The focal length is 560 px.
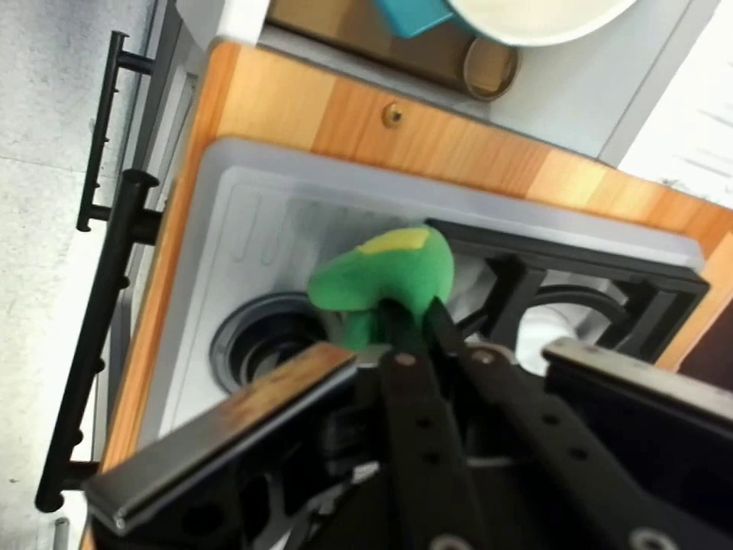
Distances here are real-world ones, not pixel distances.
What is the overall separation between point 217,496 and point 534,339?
0.16 m

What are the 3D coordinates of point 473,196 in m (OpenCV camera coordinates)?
(0.037, -0.027, 0.199)

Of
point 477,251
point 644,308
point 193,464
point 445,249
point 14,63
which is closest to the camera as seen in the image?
point 193,464

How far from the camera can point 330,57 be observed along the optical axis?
244mm

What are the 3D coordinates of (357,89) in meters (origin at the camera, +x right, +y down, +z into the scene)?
(-0.003, -0.057, 0.172)

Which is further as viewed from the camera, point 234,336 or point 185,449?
point 234,336

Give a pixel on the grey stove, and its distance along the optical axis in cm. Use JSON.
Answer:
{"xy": [253, 205], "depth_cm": 16.4}

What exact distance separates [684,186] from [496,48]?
0.11 m

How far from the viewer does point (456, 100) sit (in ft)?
0.92

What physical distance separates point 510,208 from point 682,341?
15.8 centimetres

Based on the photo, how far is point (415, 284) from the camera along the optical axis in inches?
6.09

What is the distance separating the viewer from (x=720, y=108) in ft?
0.74

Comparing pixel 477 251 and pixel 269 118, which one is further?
pixel 477 251

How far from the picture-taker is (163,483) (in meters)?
0.09

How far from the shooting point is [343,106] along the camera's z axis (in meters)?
0.17

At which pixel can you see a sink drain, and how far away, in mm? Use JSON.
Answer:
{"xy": [262, 341], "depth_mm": 181}

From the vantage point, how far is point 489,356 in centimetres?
13.0

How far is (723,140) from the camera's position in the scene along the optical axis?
23.4 cm

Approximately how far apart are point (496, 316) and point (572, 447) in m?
0.11
